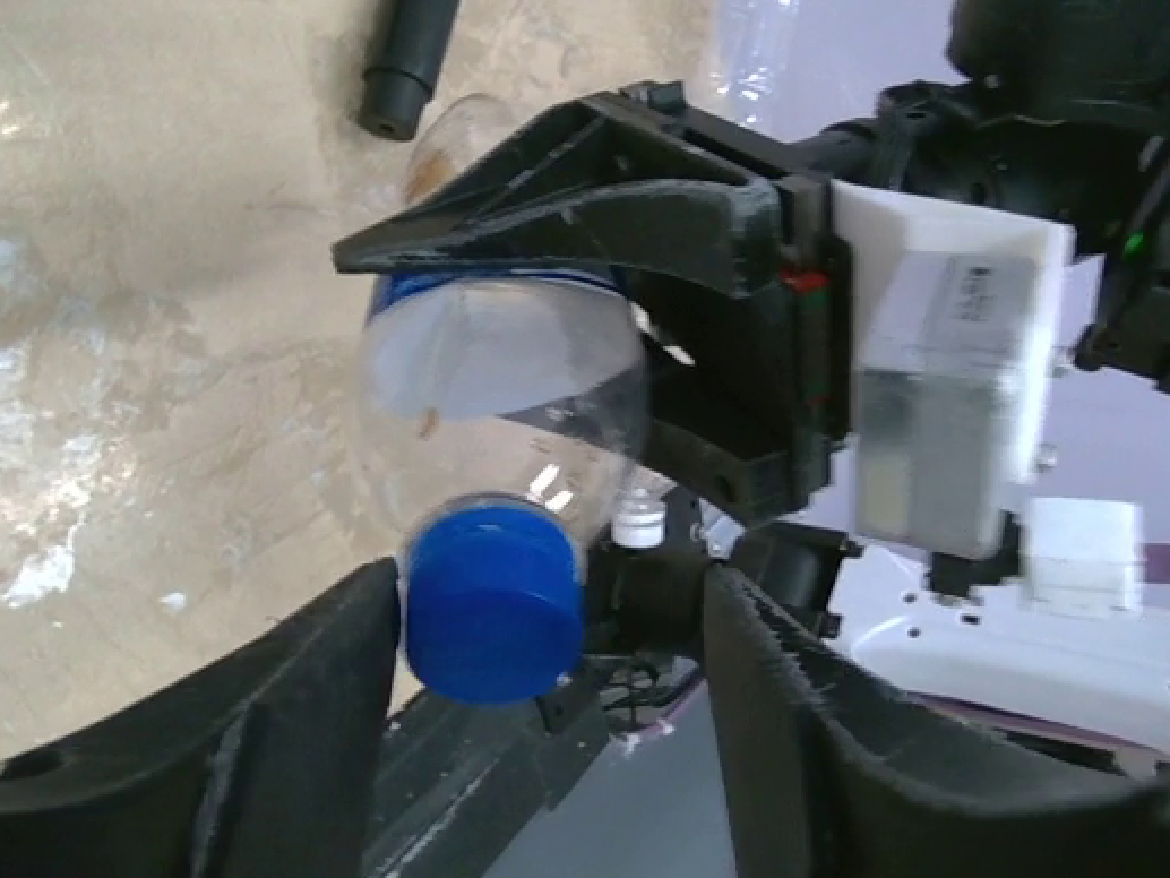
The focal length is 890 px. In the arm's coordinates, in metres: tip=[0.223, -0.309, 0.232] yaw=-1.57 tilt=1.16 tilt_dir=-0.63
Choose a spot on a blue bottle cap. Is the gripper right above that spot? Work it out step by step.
Blue bottle cap: pixel (494, 600)
Where the gripper would land: (547, 575)
Gap right in the image ≈ -0.015 m
Gap up in the image ≈ -0.002 m
Image right, in the arm's axes = (cos(yaw), sin(yaw)) = (cos(-1.57), sin(-1.57)) = (0.001, -1.000)
Image up, in the arm's axes = (-sin(yaw), cos(yaw)) = (1.000, 0.001)
Move = gap right × image right + gap up × image up = -0.015 × (0.001, -1.000) + (-0.002) × (1.000, 0.001) = (-0.002, 0.015) m
Goal = tip + move = (0.223, -0.309) + (-0.002, 0.015) = (0.221, -0.294) m
Distance to move = √((-0.002)² + 0.015²) = 0.015 m
Lined up (within 0.02 m)? 0.015 < 0.02, so yes
